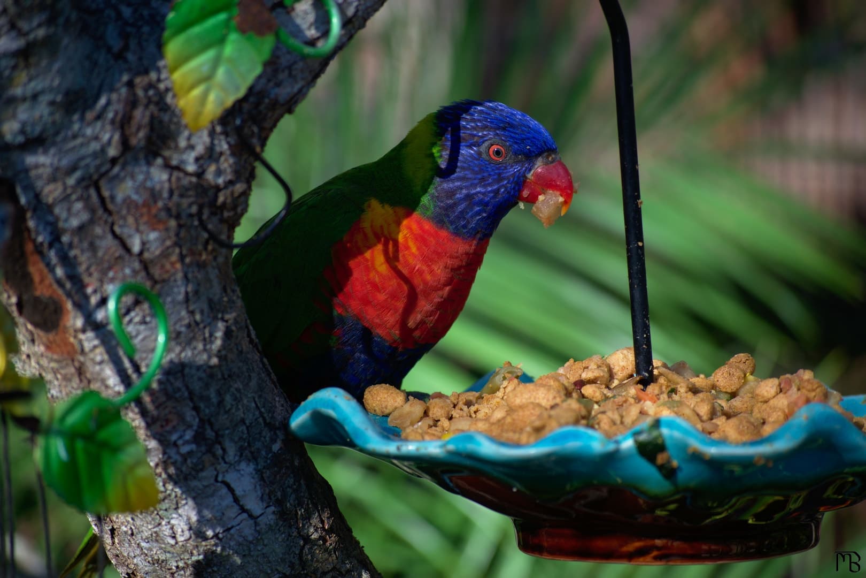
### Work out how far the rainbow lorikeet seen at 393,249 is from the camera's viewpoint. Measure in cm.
Depth: 42.6 cm.

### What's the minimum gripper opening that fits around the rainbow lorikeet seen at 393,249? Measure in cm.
About 7.0 cm across.

